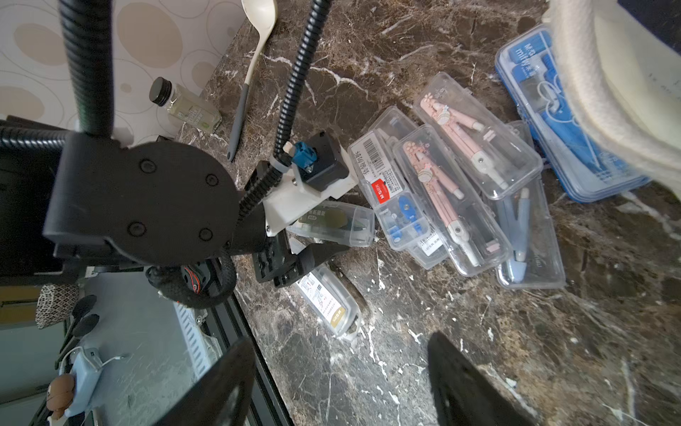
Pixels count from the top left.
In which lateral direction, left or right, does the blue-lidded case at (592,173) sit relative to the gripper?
Right.
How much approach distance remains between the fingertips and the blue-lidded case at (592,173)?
120 mm.
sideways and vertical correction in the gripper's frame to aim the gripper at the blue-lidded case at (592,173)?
Right: 199 mm, up: 29 mm.
